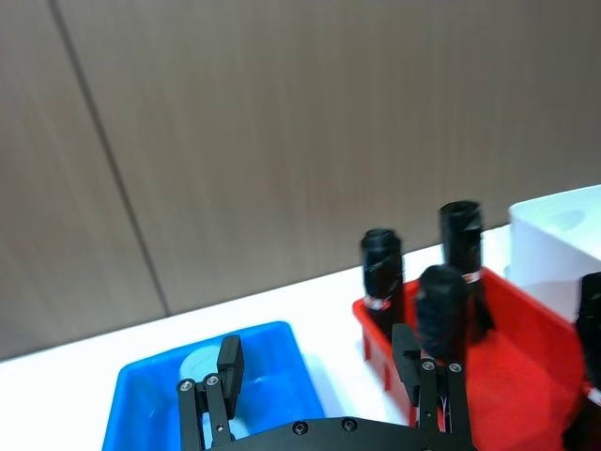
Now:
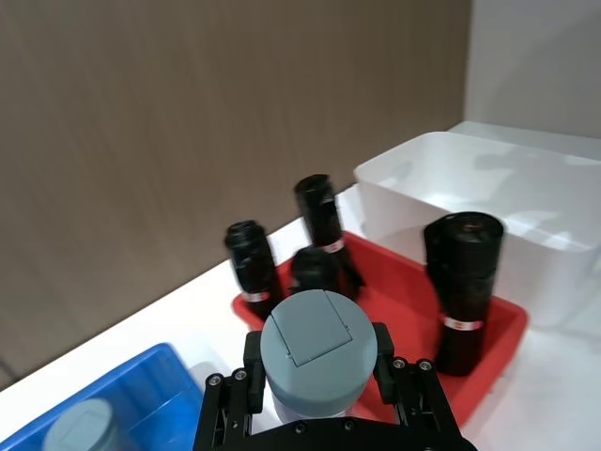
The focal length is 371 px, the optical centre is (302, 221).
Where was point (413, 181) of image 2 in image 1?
[582, 233]
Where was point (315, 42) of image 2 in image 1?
[495, 69]
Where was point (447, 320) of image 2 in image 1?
[592, 392]
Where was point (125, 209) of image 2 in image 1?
[280, 197]
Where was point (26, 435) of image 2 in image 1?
[168, 357]
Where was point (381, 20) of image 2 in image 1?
[581, 50]
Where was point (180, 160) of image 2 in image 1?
[336, 164]
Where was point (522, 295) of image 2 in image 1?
out of view
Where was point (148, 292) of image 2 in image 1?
[280, 276]
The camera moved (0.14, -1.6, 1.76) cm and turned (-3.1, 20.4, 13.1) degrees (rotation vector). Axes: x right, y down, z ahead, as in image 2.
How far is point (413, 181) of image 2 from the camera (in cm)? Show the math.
In image 1: (582, 233)
Lens distortion: small
Without the rotation = (582, 233) rotated by (3.1, -20.4, -13.1) degrees = (409, 173)
Parallax in y = 173 − 181 = -8 px, too small to triangulate
Depth ≈ 61.8 cm
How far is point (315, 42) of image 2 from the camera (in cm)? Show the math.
In image 1: (495, 69)
Lens distortion: small
Without the rotation = (495, 69) rotated by (3.1, -20.4, -13.1) degrees = (314, 38)
Parallax in y = 38 − 42 = -4 px, too small to triangulate
Depth ≈ 57.4 cm
